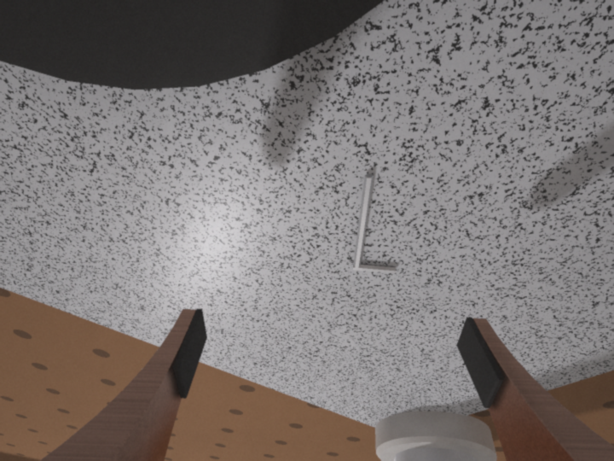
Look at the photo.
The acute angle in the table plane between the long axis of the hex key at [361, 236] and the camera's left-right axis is 90 degrees.
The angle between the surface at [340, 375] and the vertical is 90 degrees.
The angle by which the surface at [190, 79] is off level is 0 degrees.
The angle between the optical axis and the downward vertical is 43 degrees.
